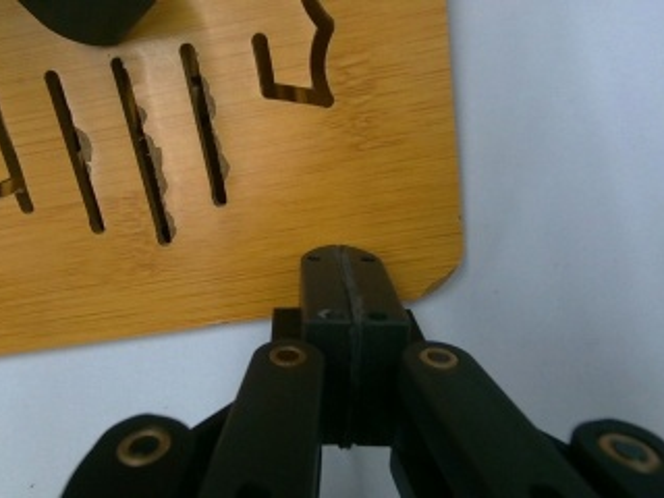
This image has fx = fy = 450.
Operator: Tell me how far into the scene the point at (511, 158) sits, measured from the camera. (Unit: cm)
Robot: about 11.3 centimetres
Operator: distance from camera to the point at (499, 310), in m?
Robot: about 0.107 metres
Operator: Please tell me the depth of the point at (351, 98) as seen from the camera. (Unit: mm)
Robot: about 105 millimetres
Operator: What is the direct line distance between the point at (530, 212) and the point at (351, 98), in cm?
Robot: about 5.0 centimetres
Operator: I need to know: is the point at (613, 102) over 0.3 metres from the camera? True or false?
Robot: false
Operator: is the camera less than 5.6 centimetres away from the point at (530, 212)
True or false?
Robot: false
